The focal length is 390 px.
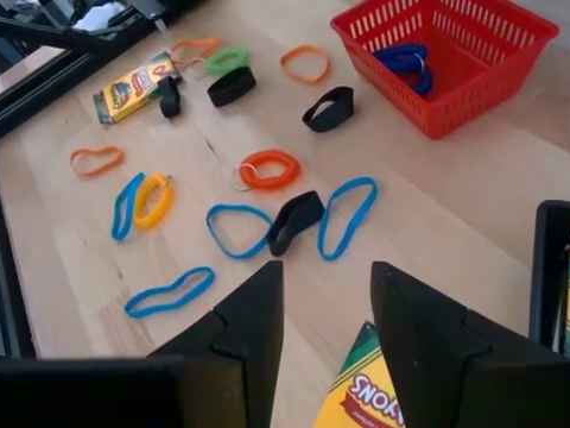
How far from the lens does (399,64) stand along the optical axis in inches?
13.78

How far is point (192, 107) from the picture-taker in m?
0.45

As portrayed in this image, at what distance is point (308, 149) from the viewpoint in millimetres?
357

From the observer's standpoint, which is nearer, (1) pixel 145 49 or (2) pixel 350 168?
(2) pixel 350 168

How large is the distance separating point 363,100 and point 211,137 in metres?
0.16

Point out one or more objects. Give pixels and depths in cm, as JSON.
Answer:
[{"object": "yellow crayon box", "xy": [363, 386], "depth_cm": 22.9}]

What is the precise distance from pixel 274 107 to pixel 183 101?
124 millimetres

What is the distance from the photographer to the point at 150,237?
14.24 inches

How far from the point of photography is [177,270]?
0.33 metres

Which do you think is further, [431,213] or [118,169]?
[118,169]

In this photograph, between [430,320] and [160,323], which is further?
[160,323]

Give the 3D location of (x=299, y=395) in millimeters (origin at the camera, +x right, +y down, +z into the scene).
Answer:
(10, 117, 249)

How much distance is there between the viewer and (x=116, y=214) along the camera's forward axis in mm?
385

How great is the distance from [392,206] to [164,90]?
0.30 m

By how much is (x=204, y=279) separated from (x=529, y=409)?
0.934 ft

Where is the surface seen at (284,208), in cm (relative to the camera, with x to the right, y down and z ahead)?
(0.0, -0.4, 30.7)

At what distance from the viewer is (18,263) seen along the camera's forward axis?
40.4cm

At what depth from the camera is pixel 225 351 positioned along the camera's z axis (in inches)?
2.32
